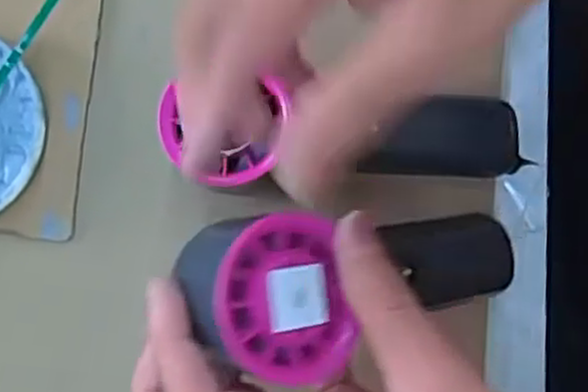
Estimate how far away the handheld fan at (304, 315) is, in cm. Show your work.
Opposite edges: (172, 273), (514, 273)
Real size ~ 13.6 cm
Apparent size = 514 - 172 = 342 px
Focal length ~ 750 px
Depth = focal length * real size / apparent size = 750 * 13.6 / 342 = 29.8 cm
